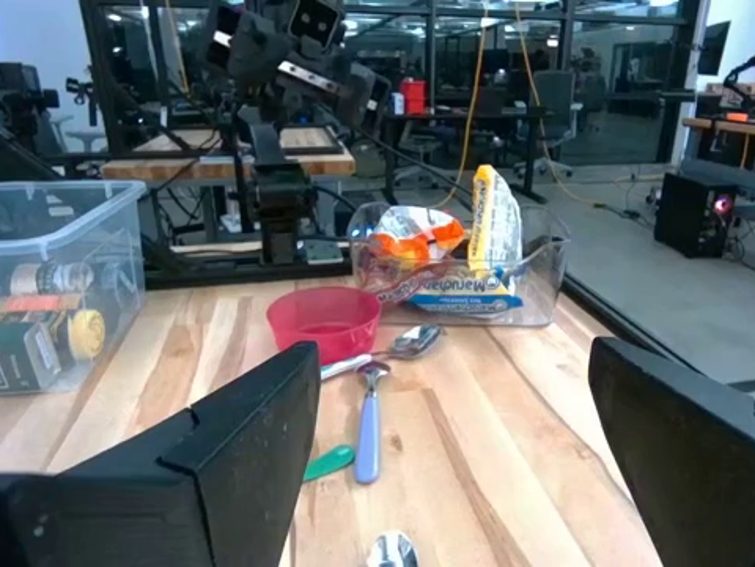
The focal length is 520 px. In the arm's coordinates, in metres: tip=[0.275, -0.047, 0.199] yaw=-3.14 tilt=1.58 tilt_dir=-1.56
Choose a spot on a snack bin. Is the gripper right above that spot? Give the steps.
Snack bin: at (30, 260)
Going straight down, the gripper lands: below the image
Offset right in the image ≈ -0.330 m
Offset up in the image ≈ 0.296 m
Image right, in the arm's axes = (cos(yaw), sin(yaw)) = (cos(-3.14), sin(-3.14)) = (-1.000, -0.002)
Image up, in the arm's axes = (-sin(yaw), cos(yaw)) = (0.002, -1.000)
Move = offset right × image right + offset up × image up = -0.330 × (-1.000, -0.002) + 0.296 × (0.002, -1.000) = (0.331, -0.295) m
New position = tip + move = (0.275, -0.047) + (0.331, -0.295) = (0.606, -0.342) m
Length of the move = √(0.331² + (-0.295)²) = 0.443 m
Lined up (within 0.02 m)? 0.443 ≥ 0.02, so no
